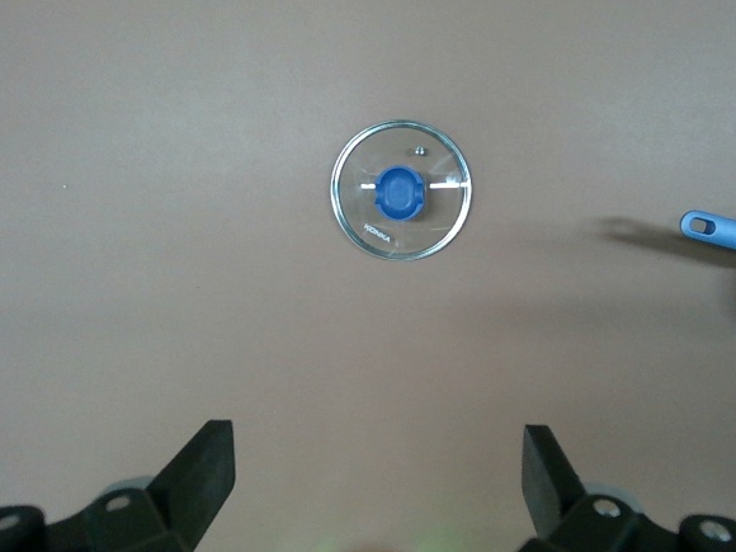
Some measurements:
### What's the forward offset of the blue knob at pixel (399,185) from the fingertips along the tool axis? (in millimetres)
Looks like 404 mm.

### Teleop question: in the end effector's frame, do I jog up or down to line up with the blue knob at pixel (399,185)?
You'd move up.

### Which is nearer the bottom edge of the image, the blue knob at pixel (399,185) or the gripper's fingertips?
The gripper's fingertips are closer to the bottom edge than the blue knob at pixel (399,185).

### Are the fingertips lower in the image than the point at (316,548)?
No.

